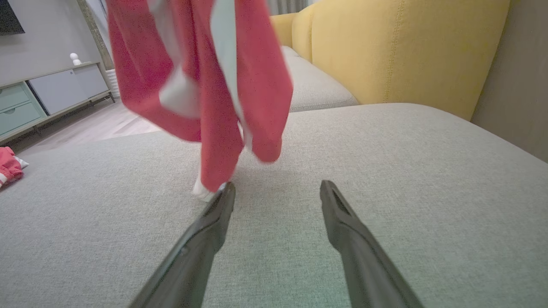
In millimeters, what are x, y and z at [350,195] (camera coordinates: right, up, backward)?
(81, -26, -224)

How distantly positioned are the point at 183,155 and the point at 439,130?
1.339 ft

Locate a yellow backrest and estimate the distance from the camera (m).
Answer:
[406,51], 0.513 m

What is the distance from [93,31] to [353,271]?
153.60 inches

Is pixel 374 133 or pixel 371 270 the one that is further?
pixel 374 133

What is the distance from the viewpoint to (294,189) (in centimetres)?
23.9

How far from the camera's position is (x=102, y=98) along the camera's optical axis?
2464 mm

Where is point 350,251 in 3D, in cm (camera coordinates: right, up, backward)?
(2.6, -2.8, -7.2)

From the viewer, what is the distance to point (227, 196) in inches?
3.93

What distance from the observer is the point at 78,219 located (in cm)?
23.7

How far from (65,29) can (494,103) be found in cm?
389.0

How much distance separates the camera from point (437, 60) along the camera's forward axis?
514 millimetres

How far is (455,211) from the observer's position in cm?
19.6

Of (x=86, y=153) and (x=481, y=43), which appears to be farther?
(x=481, y=43)

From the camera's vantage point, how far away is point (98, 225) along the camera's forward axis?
0.743 ft

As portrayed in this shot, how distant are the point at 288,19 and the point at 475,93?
7.920 feet

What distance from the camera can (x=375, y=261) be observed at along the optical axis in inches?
2.47

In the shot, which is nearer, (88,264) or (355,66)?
(88,264)
